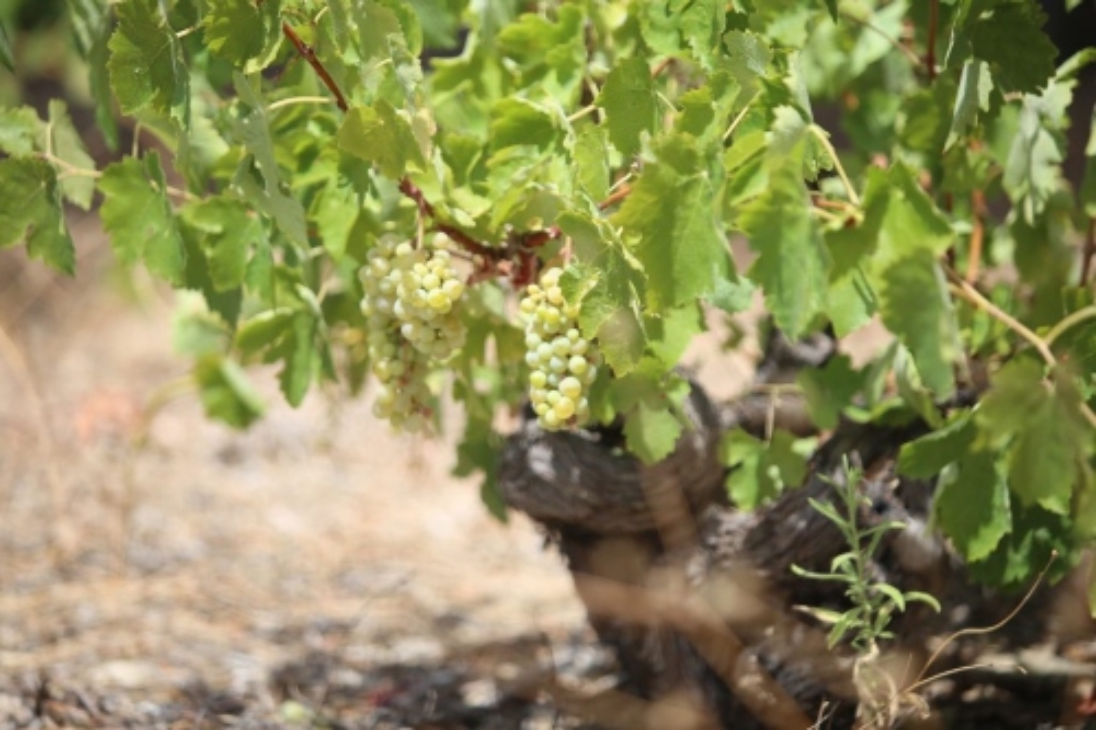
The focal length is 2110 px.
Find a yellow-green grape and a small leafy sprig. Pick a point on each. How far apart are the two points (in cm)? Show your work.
Yellow-green grape: at (404, 332), depth ≈ 161.7 cm
Small leafy sprig: at (858, 571), depth ≈ 163.8 cm
Gap across the image ≈ 39.7 cm
Depth gap = 163.8 − 161.7 = 2.1 cm
Total distance = √(gap across the image² + depth gap²) = √(39.7² + 2.1²) = 39.8 cm
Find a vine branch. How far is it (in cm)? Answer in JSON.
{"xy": [314, 64], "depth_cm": 154.6}
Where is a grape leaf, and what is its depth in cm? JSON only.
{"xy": [912, 275], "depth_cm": 136.6}
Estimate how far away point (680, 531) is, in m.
1.879
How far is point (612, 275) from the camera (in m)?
1.470
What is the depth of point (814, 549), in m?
1.840
